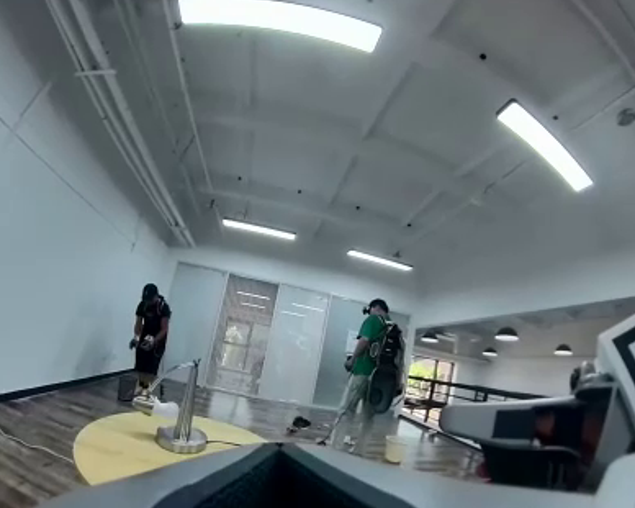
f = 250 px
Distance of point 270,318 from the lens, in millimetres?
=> 4838mm
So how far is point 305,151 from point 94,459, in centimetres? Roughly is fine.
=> 398cm
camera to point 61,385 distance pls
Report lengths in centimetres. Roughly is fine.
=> 161cm
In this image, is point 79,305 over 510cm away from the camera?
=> no
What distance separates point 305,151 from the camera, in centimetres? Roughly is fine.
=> 373cm
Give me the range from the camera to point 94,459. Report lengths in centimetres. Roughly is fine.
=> 27cm
